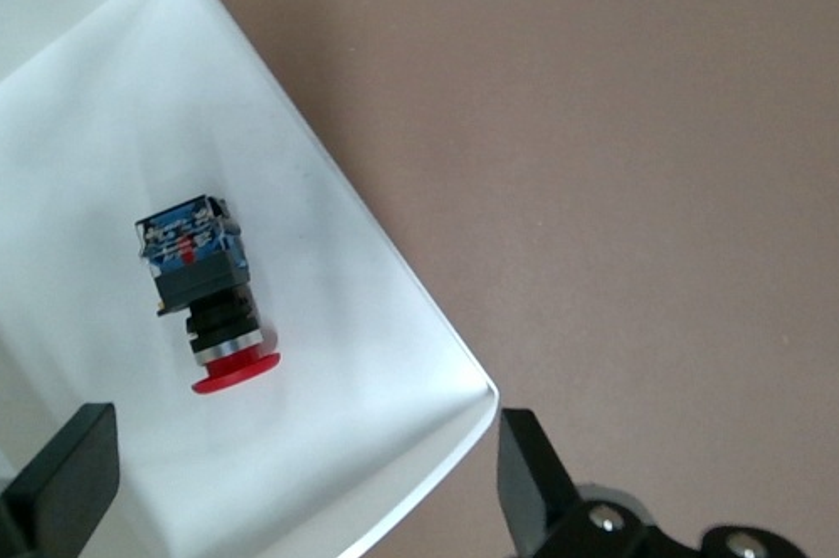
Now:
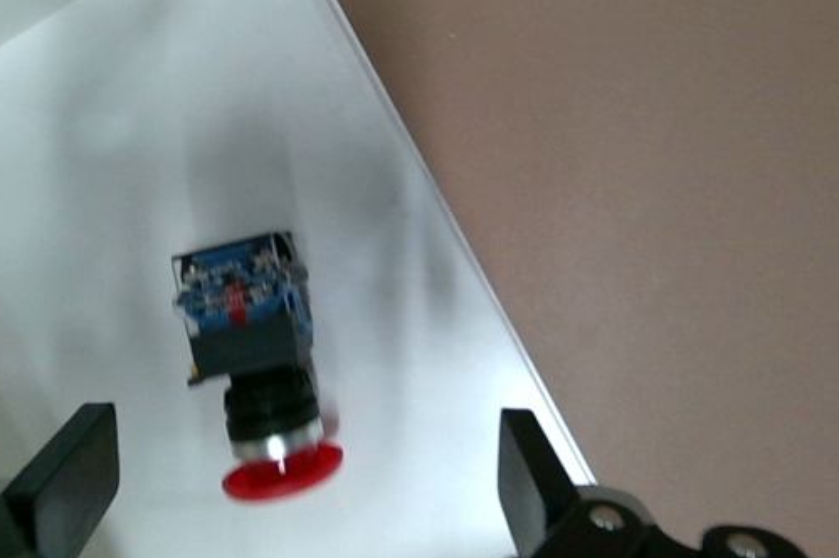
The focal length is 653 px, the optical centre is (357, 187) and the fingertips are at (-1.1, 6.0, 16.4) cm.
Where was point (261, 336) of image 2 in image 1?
[206, 270]
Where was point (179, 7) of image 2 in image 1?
[117, 50]
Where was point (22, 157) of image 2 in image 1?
[12, 173]
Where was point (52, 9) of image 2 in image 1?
[19, 64]
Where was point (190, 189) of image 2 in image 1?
[144, 178]
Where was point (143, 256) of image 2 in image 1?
[115, 230]
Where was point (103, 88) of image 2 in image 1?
[66, 116]
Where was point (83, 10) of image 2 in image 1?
[43, 62]
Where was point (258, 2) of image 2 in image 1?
[179, 37]
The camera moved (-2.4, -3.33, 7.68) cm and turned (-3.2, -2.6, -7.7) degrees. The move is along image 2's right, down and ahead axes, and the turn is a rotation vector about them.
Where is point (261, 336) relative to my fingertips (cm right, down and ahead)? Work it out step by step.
In image 1: (206, 270)
Lens distortion: small
Corrected for the turn = (206, 270) rotated by (3.2, 2.6, 7.7) degrees = (230, 214)
Parallax in y = 214 − 336 = -122 px
Pixels from centre = 214 − 187 = 27 px
Depth = (focal length × move down − pixels from centre × move ahead) / parallax = (653 × (-3.33) − 27 × 7.68) / (-122) = (-2174.49 − 207.36) / (-122) = -2381.85 / (-122) = 19.5 cm
Right of the camera = (x − centre x) × depth / focal length = (261 − 357) × 19.5 / 653 = -2.9 cm
Down from the camera = (y − centre y) × depth / focal length = (336 − 187) × 19.5 / 653 = 4.4 cm
From the fingertips = (right, down, depth) − fingertips = (-2.9, 4.4, 19.5) − (-1.1, 6.0, 16.4) = (-1.8, -1.6, 3.1) cm
If I closed now, would that point be between the fingertips? no
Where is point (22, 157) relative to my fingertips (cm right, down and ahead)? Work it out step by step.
In image 1: (12, 173)
Lens distortion: small
Corrected for the turn = (12, 173) rotated by (3.2, 2.6, 7.7) degrees = (55, 94)
Parallax in y = 94 − 157 = -63 px
Pixels from centre = 94 − 187 = -93 px
Depth = (focal length × move down − pixels from centre × move ahead) / parallax = (653 × (-3.33) − (-93) × 7.68) / (-63) = (-2174.49 − (-714.24)) / (-63) = -1460.25 / (-63) = 23.2 cm
Right of the camera = (x − centre x) × depth / focal length = (22 − 357) × 23.2 / 653 = -11.9 cm
Down from the camera = (y − centre y) × depth / focal length = (157 − 187) × 23.2 / 653 = -1.1 cm
From the fingertips = (right, down, depth) − fingertips = (-11.9, -1.1, 23.2) − (-1.1, 6.0, 16.4) = (-10.8, -7.1, 6.8) cm
If I closed now, would that point be between the fingertips? no
